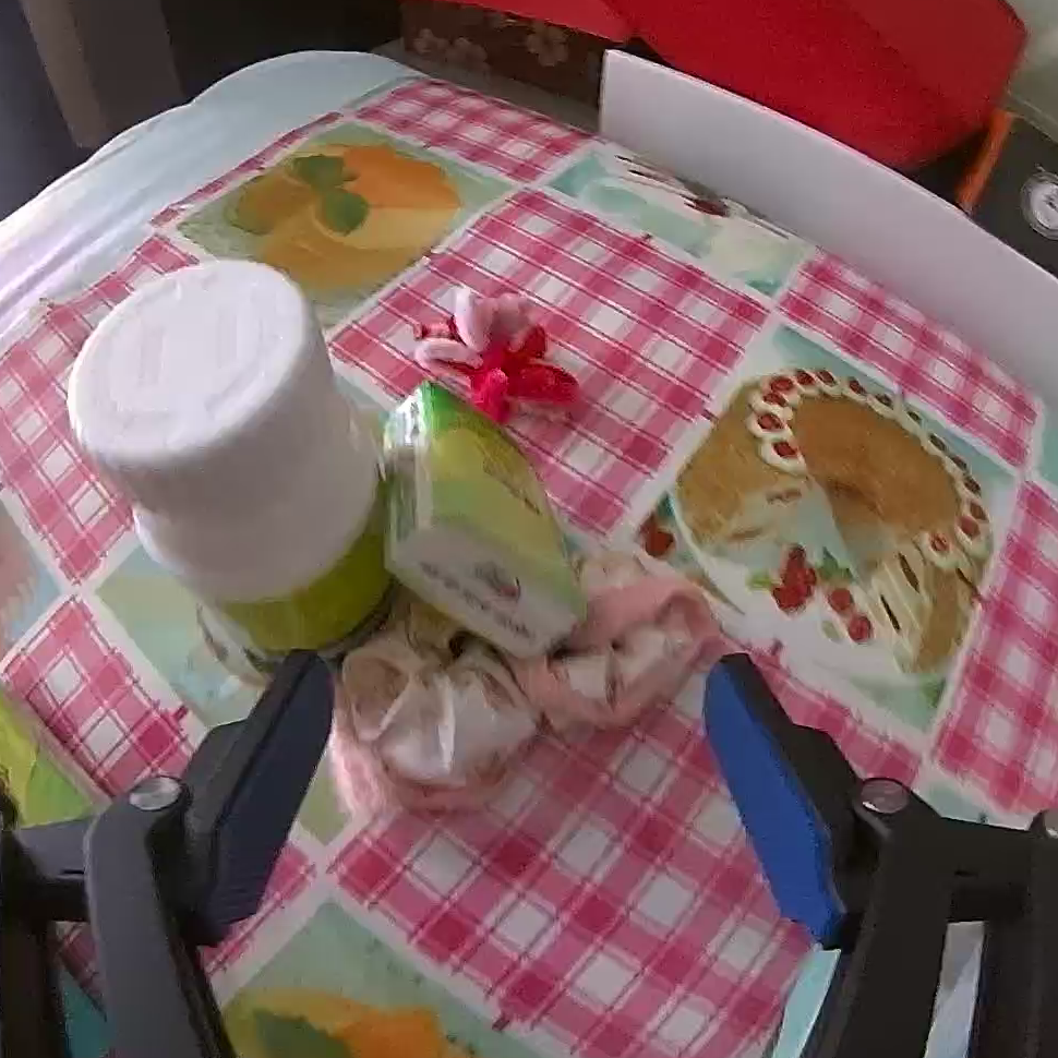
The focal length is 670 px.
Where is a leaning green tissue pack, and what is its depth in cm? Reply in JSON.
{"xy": [480, 527], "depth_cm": 13.8}
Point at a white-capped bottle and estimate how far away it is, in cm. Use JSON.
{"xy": [218, 410], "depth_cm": 10.2}
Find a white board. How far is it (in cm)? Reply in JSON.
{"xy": [884, 247], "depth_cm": 28.7}
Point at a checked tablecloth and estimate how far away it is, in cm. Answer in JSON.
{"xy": [589, 870], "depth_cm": 15.2}
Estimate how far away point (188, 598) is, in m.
0.191
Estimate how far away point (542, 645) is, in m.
0.156
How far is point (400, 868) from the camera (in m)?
0.151
